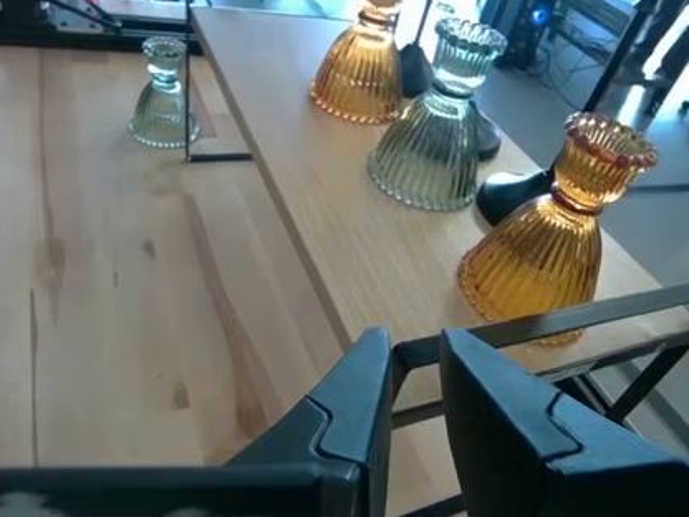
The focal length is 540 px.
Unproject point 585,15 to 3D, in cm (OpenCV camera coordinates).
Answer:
(136.4, -137.3, 295.5)

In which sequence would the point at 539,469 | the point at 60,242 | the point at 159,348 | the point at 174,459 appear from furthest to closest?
the point at 60,242 > the point at 159,348 > the point at 174,459 > the point at 539,469

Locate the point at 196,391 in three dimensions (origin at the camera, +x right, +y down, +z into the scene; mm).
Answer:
(-97, 87, 356)

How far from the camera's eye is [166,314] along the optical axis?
399 millimetres

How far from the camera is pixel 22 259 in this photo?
409 millimetres

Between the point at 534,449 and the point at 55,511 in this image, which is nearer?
the point at 55,511

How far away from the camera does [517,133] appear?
2751 mm

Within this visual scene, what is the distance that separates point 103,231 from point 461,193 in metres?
0.30

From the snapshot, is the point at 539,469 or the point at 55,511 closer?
the point at 55,511

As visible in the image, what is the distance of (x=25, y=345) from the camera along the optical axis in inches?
14.06

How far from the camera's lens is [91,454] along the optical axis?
1.027 feet

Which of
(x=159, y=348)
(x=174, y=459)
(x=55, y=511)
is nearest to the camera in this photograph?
(x=55, y=511)

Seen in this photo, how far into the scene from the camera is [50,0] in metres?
0.66

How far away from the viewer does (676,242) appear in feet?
7.50

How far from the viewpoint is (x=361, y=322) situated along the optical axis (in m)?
0.23

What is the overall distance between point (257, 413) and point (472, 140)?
21.9 centimetres

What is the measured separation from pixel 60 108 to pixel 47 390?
13.69 inches

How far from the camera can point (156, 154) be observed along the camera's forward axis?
54.1 cm

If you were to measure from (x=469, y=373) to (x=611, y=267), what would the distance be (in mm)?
258

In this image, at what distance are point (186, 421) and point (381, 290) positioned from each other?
0.559 feet

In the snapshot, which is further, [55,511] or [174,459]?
[174,459]

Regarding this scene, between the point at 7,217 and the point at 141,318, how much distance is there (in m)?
0.15

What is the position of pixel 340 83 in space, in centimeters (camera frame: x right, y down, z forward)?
(-0.2, -11.8, 36.3)
